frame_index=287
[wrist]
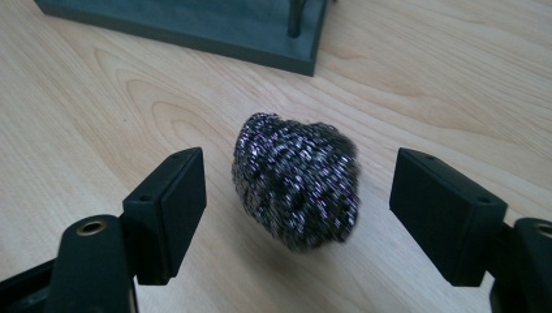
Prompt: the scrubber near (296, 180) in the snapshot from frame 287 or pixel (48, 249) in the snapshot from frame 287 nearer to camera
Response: The scrubber near (296, 180) in the snapshot from frame 287.

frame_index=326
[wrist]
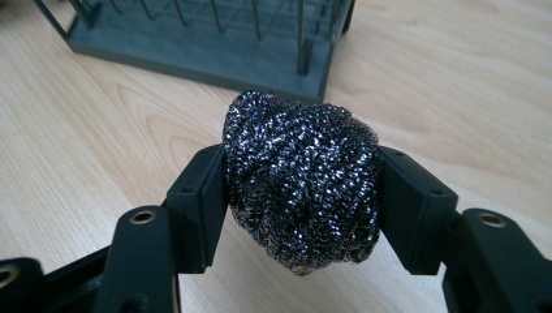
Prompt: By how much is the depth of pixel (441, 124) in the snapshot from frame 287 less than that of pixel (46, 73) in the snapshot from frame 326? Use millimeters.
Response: 62 mm.

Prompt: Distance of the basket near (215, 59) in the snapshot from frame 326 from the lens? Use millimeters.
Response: Approx. 214 mm.

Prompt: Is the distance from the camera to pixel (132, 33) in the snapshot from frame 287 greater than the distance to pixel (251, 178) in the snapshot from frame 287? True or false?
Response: True.

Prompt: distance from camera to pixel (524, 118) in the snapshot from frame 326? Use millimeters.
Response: Approx. 194 mm.

